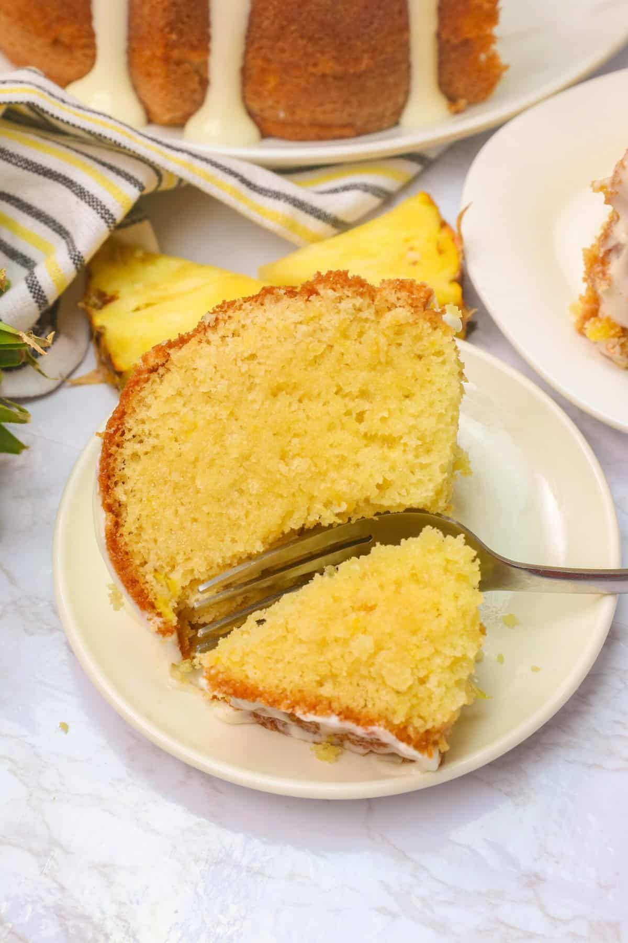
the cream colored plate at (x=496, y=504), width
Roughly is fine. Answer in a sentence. Width-wise, the cream colored plate at (x=496, y=504) comes in at 16 centimeters.
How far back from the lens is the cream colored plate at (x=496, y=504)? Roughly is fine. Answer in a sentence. From the lens, the cream colored plate at (x=496, y=504) is about 39 centimeters away.
